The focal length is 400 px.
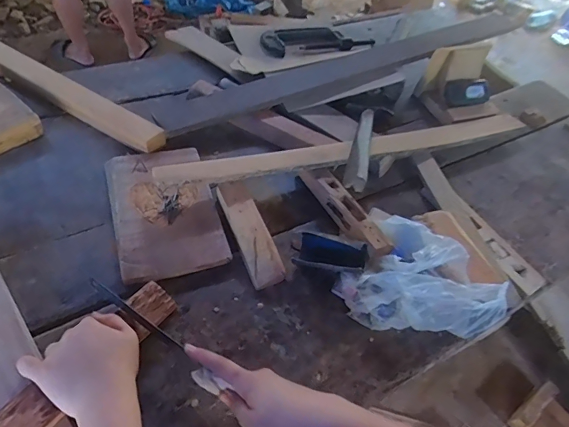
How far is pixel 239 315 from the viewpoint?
1.785 ft

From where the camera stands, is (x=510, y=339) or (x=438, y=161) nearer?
(x=438, y=161)

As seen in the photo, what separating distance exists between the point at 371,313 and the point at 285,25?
2.229 metres

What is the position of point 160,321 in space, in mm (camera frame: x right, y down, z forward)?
(-158, 136, 505)

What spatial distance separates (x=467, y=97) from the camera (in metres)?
0.904

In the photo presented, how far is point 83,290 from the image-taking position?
0.522 m

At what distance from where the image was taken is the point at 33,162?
646 millimetres

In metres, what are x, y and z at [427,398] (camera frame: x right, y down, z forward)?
(0.434, 0.566, 1.257)

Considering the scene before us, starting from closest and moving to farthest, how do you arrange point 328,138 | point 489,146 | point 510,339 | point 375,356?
point 375,356 < point 328,138 < point 489,146 < point 510,339

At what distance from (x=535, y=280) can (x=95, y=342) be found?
0.655 metres

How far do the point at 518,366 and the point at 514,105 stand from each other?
2.908 ft

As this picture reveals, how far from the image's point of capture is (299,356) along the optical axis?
0.528m

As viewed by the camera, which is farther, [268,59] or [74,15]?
[74,15]

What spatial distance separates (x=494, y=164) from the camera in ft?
2.775

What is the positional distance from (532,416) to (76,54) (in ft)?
7.919

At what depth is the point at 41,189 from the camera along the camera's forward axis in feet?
2.022

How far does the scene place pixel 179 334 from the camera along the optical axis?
0.516 metres

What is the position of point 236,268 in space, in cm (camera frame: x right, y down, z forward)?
(-7.0, 8.0, 58.2)

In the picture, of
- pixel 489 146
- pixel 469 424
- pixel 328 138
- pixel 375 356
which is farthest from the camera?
pixel 469 424

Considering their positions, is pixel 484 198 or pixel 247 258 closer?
pixel 247 258

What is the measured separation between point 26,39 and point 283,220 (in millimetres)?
2300

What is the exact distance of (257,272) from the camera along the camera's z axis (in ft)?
1.867

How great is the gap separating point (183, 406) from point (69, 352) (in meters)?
0.148
